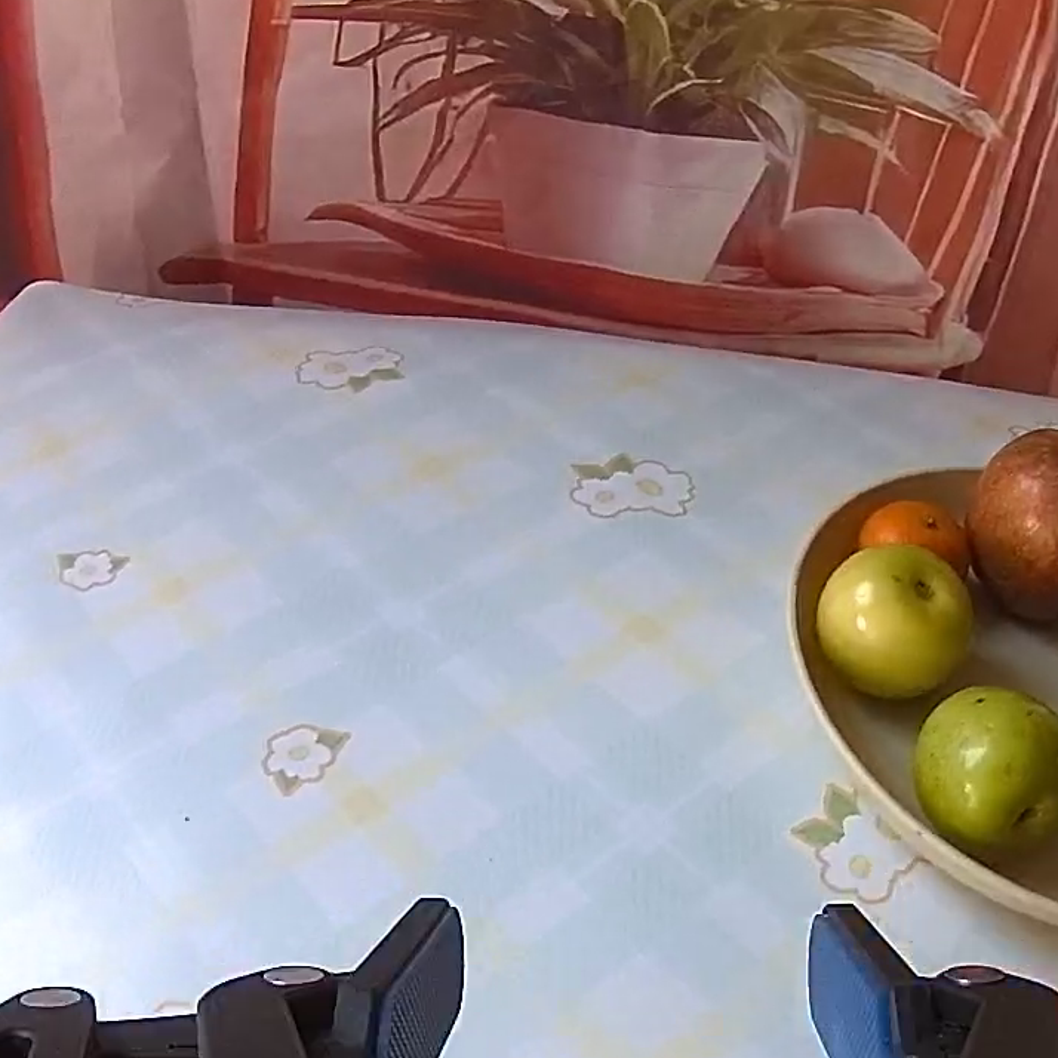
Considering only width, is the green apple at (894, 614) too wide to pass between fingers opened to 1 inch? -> Yes.
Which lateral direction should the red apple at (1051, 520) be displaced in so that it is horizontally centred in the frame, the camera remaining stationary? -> Left.
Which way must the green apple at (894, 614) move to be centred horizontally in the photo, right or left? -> Left.
